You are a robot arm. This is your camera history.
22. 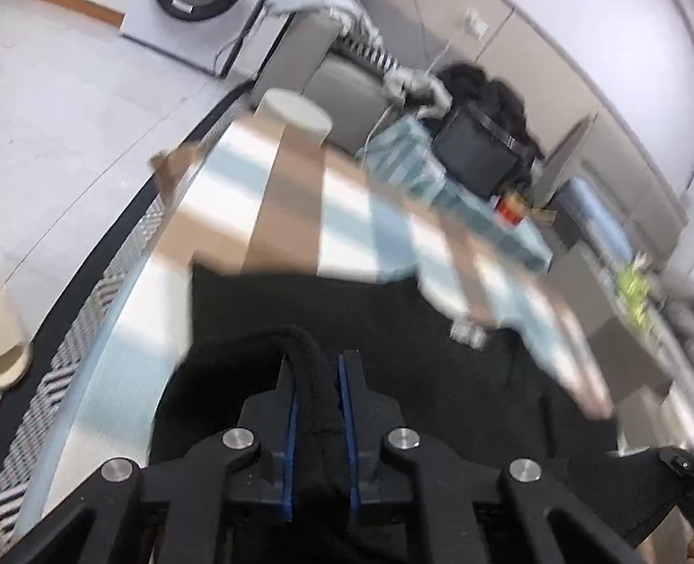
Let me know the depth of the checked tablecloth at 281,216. From the lens, the checked tablecloth at 281,216 is about 0.36 m away.
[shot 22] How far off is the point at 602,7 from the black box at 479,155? Straight-line distance, the black box at 479,155 to the point at 602,7: 2.46 m.
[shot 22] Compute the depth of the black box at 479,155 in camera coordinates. The picture puts the black box at 479,155 at a depth of 1.13 m.
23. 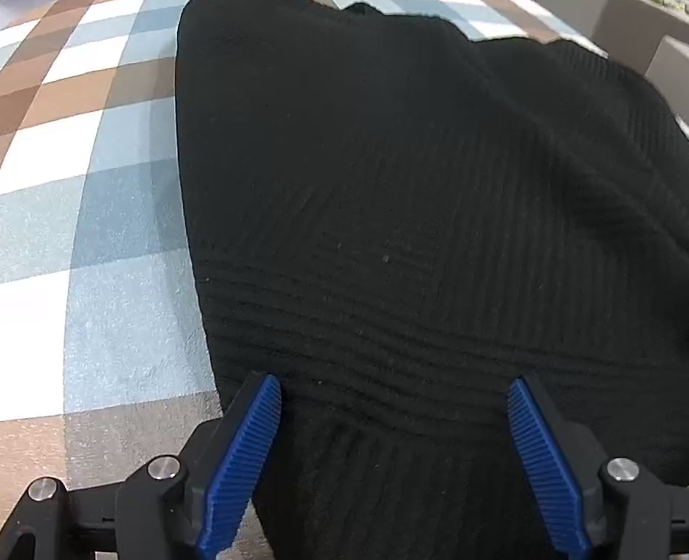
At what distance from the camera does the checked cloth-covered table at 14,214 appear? The distance from the camera to the checked cloth-covered table at 14,214 is 0.18 m.
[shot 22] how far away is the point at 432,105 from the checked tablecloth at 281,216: From the checked tablecloth at 281,216 to the point at 432,105 it is 1.50 m.
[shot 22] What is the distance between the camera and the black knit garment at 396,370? The black knit garment at 396,370 appears at a camera distance of 0.29 m.
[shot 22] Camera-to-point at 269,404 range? The point at 269,404 lies at roughly 0.10 m from the camera.
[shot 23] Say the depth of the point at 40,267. Seen from the camera, the point at 40,267 lies at a depth of 0.17 m.
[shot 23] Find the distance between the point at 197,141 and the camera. The distance between the lens and the point at 197,141 is 0.18 m.
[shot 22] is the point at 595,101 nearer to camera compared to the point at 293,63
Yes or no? no
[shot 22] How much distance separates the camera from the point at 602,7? The point at 602,7 lies at roughly 1.97 m from the camera.
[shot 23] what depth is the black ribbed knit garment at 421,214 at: Along the camera's viewing axis, the black ribbed knit garment at 421,214 is 0.17 m out.
